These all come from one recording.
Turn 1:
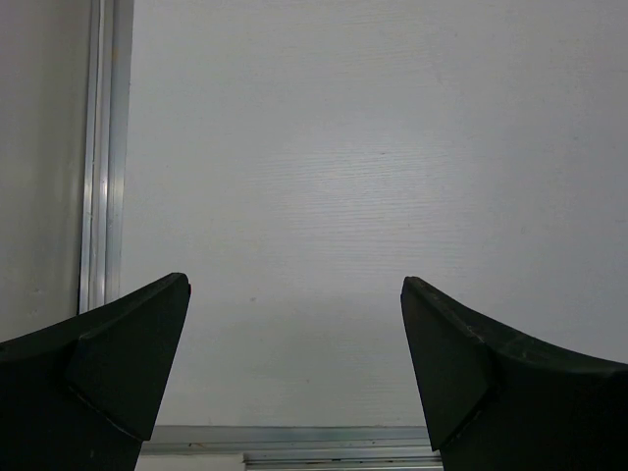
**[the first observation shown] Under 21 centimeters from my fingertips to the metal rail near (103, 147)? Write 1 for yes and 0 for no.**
0

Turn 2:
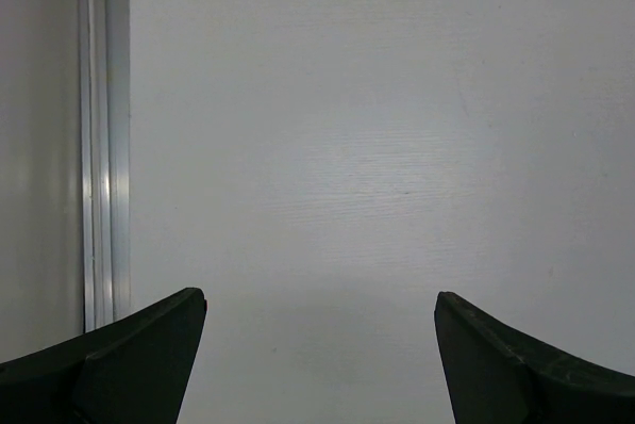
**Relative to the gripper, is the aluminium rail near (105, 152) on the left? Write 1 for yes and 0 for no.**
1

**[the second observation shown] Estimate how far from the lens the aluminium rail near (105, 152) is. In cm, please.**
45.9

